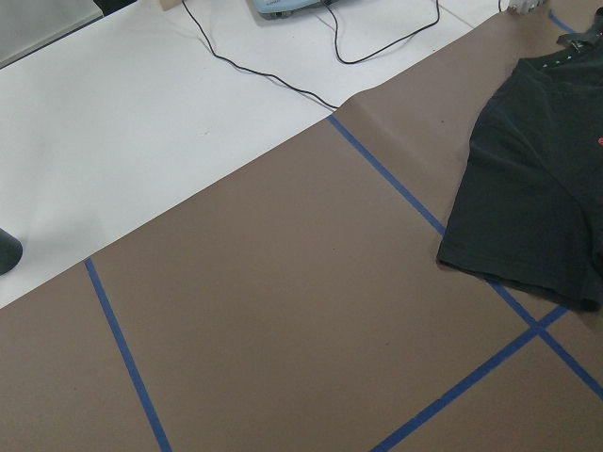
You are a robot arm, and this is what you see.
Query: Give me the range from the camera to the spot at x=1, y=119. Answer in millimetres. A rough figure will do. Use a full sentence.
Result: From the lens, the spot at x=1, y=119 is about 921 millimetres away.
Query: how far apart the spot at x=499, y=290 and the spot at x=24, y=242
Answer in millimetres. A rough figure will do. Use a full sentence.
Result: The 3D distance between the spot at x=499, y=290 and the spot at x=24, y=242 comes to 753 millimetres.
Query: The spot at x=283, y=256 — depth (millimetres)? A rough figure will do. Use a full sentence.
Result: In camera coordinates, the spot at x=283, y=256 has a depth of 563 millimetres.
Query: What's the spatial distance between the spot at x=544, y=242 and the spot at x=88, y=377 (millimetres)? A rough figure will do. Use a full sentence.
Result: The actual distance between the spot at x=544, y=242 and the spot at x=88, y=377 is close to 566 millimetres.
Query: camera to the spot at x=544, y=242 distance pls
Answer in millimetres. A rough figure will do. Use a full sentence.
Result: The picture puts the spot at x=544, y=242 at a depth of 524 millimetres.
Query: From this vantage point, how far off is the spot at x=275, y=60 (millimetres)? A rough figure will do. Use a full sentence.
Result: From where the picture was taken, the spot at x=275, y=60 is about 901 millimetres away.
